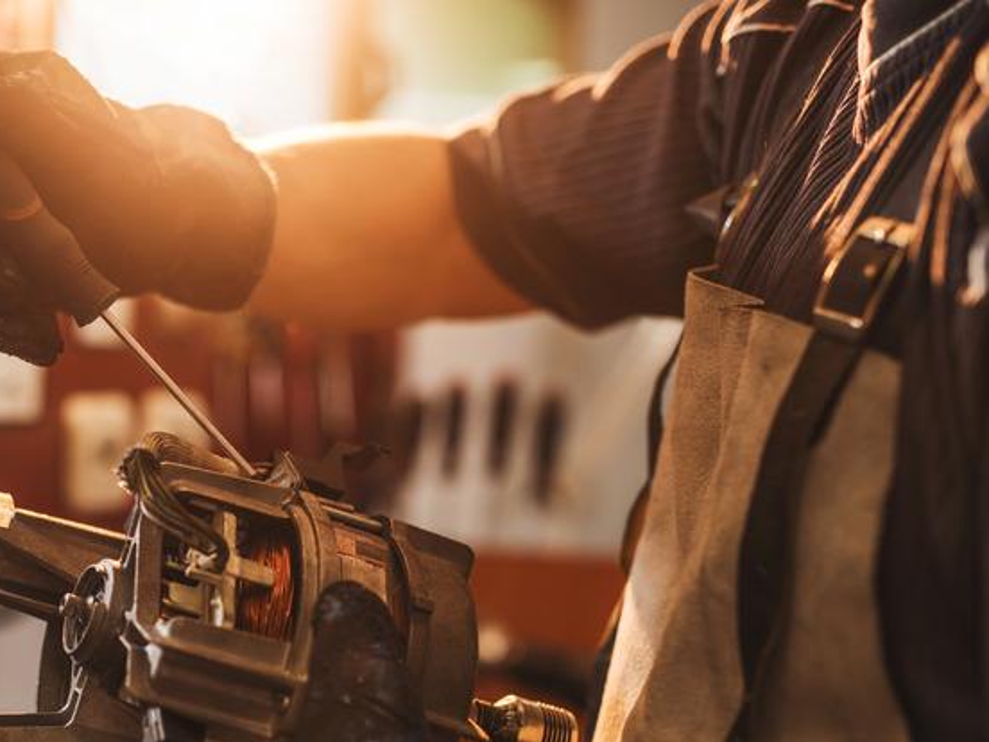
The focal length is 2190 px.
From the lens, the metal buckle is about 79.1 centimeters away.
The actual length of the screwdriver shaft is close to 9.2 centimeters.
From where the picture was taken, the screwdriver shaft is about 91.8 centimeters away.
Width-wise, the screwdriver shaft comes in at 0.4 centimeters.
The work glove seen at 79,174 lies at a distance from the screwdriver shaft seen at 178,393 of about 10.1 centimeters.
